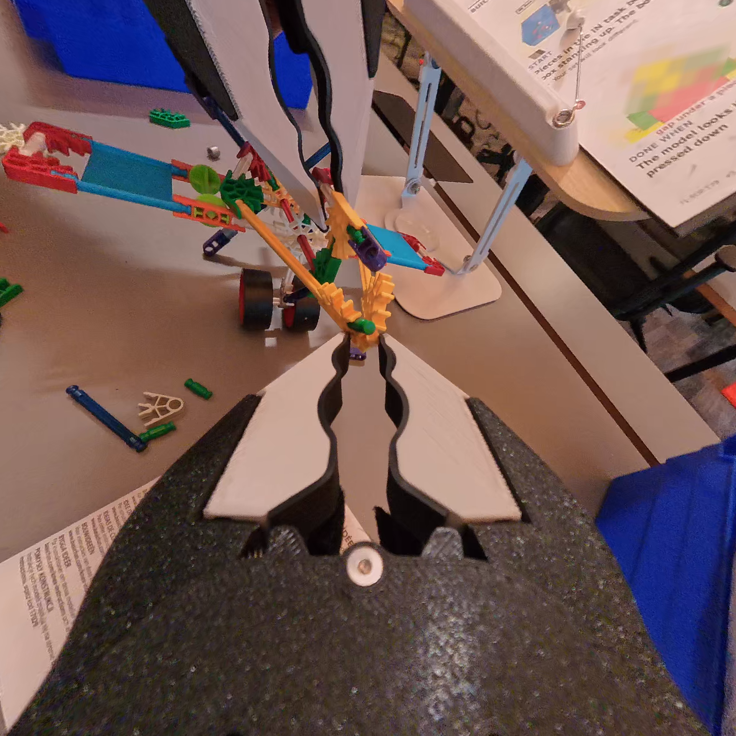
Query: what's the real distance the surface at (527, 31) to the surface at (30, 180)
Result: 32.0 centimetres
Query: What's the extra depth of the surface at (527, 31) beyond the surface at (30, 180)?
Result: 8.5 centimetres
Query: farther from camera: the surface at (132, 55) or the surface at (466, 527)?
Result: the surface at (132, 55)
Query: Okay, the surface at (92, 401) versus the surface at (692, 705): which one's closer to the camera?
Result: the surface at (692, 705)
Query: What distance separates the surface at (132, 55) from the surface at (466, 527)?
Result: 49.5 centimetres
